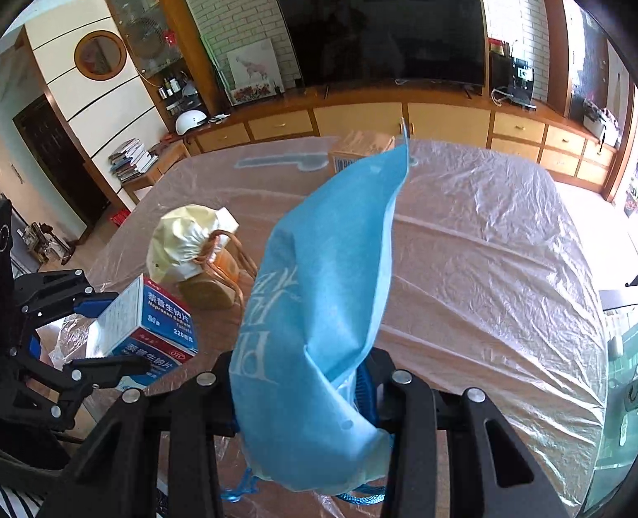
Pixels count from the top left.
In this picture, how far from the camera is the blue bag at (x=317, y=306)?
7 centimeters
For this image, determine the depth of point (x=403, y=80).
137 centimeters
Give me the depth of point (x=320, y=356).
6 centimeters
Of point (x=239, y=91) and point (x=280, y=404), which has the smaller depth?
point (x=280, y=404)
